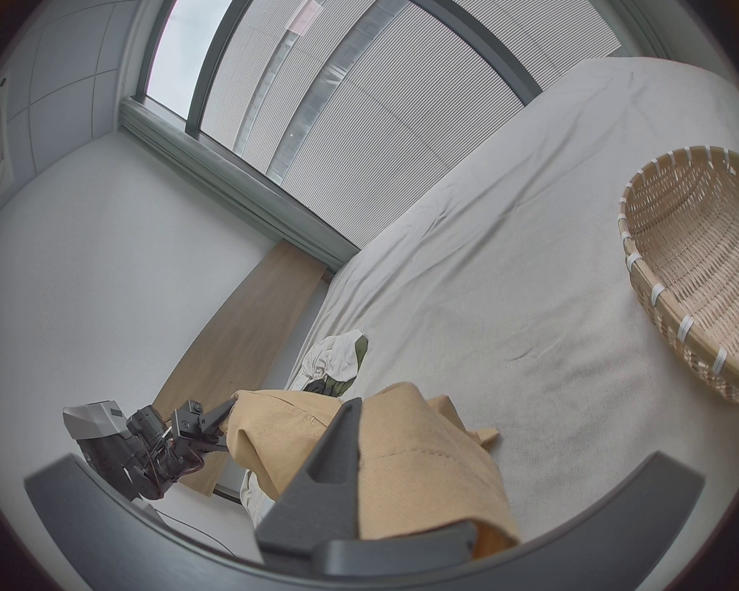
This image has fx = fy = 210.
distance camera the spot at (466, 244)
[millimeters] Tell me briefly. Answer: Close to 458 millimeters.
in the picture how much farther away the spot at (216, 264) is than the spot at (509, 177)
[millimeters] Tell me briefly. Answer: Looks like 662 millimeters.
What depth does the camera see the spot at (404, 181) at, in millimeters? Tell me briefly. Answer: 1113 millimeters, roughly.
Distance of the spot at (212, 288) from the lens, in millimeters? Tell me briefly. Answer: Somewhere near 1036 millimeters.
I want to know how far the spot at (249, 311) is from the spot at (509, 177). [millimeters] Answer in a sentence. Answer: It comes to 1258 millimeters.
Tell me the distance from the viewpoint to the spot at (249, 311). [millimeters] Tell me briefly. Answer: About 1062 millimeters from the camera.
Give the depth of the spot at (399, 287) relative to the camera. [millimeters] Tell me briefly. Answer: Maybe 609 millimeters.
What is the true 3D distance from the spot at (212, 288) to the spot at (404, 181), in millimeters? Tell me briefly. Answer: Looks like 1265 millimeters.
